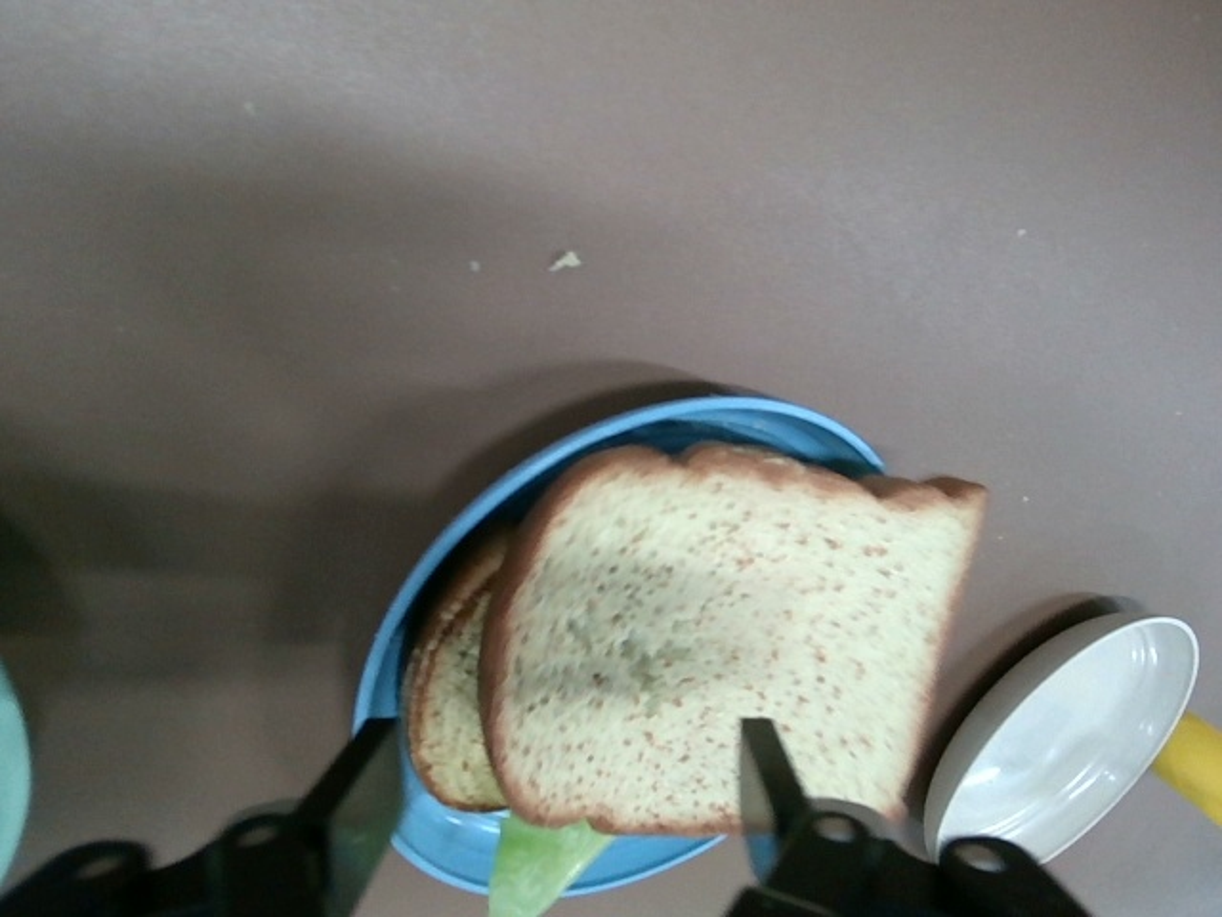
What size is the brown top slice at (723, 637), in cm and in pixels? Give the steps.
Physical size: about 12.1 cm
Endpoints: (691, 835), (754, 447)
Apparent size = sqrt((754 - 691)^2 + (835 - 447)^2) = 393 px
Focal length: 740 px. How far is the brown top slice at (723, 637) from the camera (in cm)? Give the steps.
Depth = focal length * physical size / apparent size = 740 * 12.1 / 393 = 22.8 cm
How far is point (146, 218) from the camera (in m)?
0.157
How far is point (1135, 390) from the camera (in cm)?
33.4
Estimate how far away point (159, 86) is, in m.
0.148
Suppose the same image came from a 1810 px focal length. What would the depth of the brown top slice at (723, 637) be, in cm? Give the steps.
Depth = focal length * physical size / apparent size = 1810 * 12.1 / 393 = 55.7 cm
